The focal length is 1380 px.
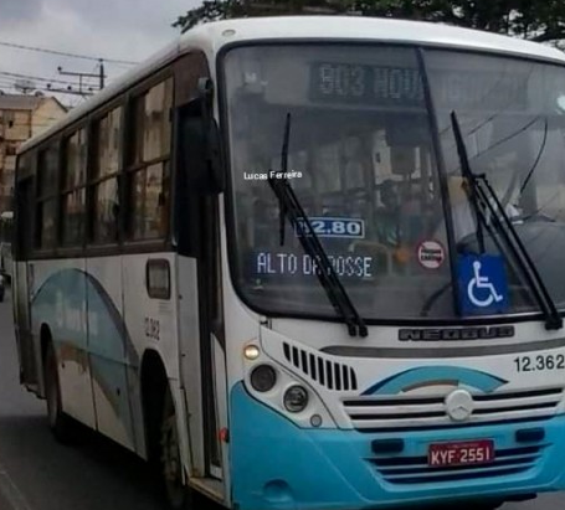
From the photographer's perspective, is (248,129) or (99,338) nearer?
(248,129)

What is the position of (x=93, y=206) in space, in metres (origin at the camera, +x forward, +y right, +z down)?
(11.01, -1.50, -0.39)

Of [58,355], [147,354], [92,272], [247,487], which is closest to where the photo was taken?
[247,487]

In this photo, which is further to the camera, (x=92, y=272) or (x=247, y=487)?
(x=92, y=272)

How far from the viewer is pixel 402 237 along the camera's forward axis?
7611mm

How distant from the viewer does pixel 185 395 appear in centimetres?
824

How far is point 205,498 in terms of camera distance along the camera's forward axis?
8947mm

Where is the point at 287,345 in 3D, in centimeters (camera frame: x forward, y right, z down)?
(731, 3, 48)

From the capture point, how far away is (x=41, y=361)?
46.4 ft

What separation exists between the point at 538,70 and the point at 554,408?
2.06 m

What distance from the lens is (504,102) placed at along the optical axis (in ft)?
26.7

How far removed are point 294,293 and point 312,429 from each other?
29.0 inches

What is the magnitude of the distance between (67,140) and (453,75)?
5192mm

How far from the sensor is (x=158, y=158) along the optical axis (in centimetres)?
893

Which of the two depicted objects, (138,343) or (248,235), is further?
(138,343)

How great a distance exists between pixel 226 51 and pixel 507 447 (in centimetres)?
270

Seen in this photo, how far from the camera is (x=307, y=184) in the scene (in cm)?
759

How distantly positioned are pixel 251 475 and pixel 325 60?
7.76ft

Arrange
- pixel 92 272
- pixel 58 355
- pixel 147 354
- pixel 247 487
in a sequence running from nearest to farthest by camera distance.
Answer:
pixel 247 487, pixel 147 354, pixel 92 272, pixel 58 355

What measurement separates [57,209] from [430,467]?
6152mm

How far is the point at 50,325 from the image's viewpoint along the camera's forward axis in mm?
13443

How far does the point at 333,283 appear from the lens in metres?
7.41

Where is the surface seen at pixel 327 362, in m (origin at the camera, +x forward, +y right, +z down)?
(7.32, 0.24, 0.57)
